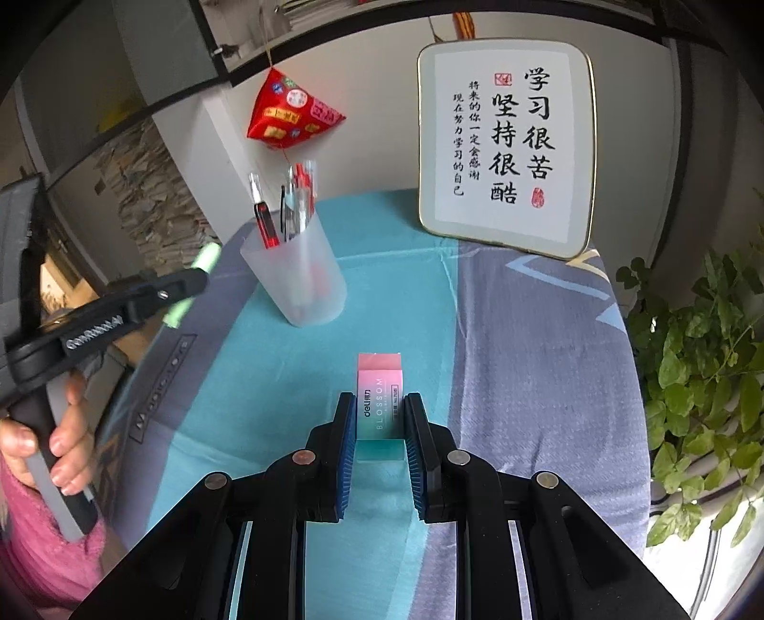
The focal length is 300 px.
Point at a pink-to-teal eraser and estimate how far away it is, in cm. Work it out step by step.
Location: (380, 396)
Edges: (357, 397), (402, 397)
Span in the image = 402 − 357 = 45 px
Actual span ≈ 1.9 cm
Distance = focal length × actual span / span in the image = 300 × 1.9 / 45 = 12.7 cm
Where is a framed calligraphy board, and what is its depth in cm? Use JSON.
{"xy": [506, 143], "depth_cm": 23.3}
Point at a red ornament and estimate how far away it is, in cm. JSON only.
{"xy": [291, 115], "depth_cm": 44.8}
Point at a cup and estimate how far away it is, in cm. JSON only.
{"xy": [306, 282], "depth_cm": 24.5}
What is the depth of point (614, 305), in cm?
20.2
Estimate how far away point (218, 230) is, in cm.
82.0
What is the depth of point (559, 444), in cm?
15.3
